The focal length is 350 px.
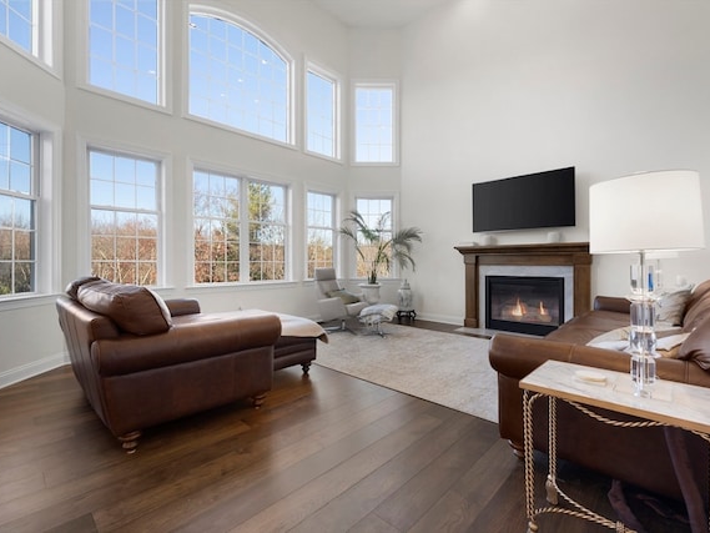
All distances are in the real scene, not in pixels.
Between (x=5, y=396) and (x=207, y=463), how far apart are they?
213 cm

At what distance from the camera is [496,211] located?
544cm

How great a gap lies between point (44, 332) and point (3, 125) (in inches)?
76.9

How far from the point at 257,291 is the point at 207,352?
10.9 ft

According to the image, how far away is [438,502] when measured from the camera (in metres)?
1.57

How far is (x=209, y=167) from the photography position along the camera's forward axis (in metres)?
4.89

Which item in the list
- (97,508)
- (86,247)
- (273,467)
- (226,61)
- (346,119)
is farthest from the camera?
(346,119)

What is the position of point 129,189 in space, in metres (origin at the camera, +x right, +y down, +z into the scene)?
(-2.78, -0.95, 4.21)

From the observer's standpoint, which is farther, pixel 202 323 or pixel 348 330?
pixel 348 330

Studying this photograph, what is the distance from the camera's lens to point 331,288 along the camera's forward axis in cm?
556

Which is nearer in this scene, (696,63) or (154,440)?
(154,440)

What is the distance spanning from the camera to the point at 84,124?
3718 mm

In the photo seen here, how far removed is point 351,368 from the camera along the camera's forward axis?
3.46 metres

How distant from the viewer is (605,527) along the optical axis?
4.76 ft

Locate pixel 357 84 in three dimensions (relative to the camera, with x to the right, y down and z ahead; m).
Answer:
(0.03, -3.55, 6.87)

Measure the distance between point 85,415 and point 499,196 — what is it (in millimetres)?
5472

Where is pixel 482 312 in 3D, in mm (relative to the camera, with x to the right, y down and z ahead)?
(1999, 733, 5665)

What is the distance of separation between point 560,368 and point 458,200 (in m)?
4.76

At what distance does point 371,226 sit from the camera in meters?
6.90

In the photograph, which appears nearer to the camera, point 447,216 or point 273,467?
point 273,467

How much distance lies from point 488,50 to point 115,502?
6870mm

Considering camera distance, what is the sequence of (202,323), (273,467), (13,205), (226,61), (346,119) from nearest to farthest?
(273,467)
(202,323)
(13,205)
(226,61)
(346,119)

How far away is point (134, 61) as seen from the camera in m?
4.22
